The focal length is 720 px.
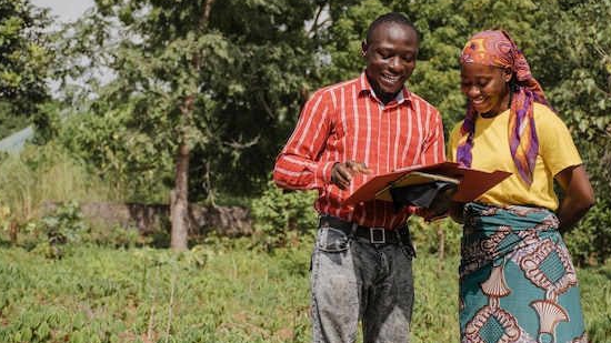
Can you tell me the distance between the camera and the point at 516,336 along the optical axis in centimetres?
258

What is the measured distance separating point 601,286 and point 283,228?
547 centimetres

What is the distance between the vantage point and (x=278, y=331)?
5959 mm

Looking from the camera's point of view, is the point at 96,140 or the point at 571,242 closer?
the point at 571,242

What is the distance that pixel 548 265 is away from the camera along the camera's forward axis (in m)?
2.60

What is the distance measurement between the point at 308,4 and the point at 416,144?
46.2 ft

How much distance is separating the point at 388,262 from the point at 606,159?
435 inches

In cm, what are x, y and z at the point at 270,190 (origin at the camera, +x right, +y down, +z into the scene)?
(-62, 33, 1276)

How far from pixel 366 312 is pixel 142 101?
1126 centimetres

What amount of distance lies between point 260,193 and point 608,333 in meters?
11.5

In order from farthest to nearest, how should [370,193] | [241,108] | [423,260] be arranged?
[241,108] → [423,260] → [370,193]

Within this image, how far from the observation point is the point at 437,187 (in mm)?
2370

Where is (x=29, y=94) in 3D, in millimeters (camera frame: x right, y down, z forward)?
(-5022, -1394, 13017)

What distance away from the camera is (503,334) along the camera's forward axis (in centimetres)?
261

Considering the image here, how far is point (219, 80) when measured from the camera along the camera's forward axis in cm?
1329

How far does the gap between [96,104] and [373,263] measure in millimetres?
11580

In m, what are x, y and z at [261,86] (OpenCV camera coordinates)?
(-0.90, -1.76, 14.78)

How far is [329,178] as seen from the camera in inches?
95.5

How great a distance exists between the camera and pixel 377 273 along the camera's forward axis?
2.58m

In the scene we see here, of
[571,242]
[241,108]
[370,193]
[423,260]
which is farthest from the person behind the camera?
[241,108]

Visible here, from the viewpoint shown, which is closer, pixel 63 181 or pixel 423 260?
pixel 423 260

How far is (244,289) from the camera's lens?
8055 mm

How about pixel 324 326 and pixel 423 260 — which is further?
pixel 423 260
